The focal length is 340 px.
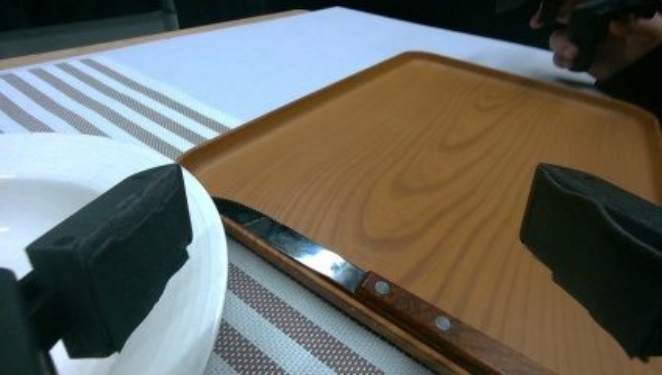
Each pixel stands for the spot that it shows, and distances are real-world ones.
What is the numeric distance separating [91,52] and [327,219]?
37.8cm

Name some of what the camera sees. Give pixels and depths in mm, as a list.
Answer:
- knife (344, 275): 142 mm

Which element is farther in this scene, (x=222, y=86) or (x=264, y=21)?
(x=264, y=21)

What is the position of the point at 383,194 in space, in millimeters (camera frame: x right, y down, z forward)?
(33, 4, 212)

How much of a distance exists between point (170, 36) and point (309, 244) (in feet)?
1.46

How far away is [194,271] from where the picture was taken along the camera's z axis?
0.395 ft

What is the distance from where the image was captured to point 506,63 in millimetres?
495

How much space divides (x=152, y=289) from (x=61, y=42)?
1.82m

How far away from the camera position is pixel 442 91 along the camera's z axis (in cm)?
36.5

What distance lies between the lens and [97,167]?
166 millimetres

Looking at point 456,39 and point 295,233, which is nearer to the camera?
point 295,233

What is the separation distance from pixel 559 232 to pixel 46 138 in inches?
8.95

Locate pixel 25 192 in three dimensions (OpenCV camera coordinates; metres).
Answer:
(-0.147, 0.002, 0.162)

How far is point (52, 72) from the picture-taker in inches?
12.87

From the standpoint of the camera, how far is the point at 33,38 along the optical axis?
132.0 cm

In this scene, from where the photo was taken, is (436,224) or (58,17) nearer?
(436,224)

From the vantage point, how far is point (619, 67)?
389mm

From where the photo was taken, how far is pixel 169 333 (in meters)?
0.10
